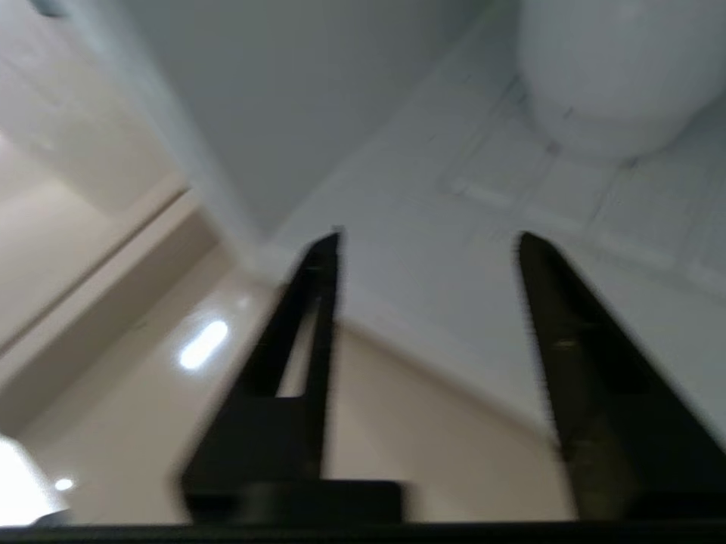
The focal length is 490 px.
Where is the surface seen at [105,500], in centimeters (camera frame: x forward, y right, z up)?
(21.7, -11.1, -9.9)

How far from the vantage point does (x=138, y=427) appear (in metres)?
0.23

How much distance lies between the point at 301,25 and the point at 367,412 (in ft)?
0.49

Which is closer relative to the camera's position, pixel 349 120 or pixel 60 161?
pixel 349 120

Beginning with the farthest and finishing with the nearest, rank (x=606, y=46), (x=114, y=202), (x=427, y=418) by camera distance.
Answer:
(x=114, y=202) > (x=427, y=418) > (x=606, y=46)

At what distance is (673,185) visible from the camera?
17.1 cm

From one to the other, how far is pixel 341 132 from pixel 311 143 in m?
0.02

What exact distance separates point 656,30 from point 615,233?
0.07m

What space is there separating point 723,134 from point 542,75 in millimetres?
76

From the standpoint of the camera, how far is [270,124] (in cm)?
18.0

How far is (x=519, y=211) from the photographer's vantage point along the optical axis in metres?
0.18

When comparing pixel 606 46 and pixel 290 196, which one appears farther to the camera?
pixel 290 196

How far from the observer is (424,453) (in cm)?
19.3

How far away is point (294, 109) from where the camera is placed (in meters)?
0.18

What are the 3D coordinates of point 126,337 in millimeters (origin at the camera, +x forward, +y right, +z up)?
(257, -120, -33)

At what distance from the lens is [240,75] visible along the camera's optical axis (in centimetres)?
16.2

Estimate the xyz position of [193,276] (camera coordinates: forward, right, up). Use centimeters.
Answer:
(26.9, -9.0, -0.3)

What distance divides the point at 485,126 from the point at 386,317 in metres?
0.10

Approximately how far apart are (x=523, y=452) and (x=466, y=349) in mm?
55

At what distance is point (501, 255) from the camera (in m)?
0.18

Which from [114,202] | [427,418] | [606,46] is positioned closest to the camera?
[606,46]

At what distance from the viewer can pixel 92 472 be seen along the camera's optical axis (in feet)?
0.74

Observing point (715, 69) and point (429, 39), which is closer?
point (715, 69)
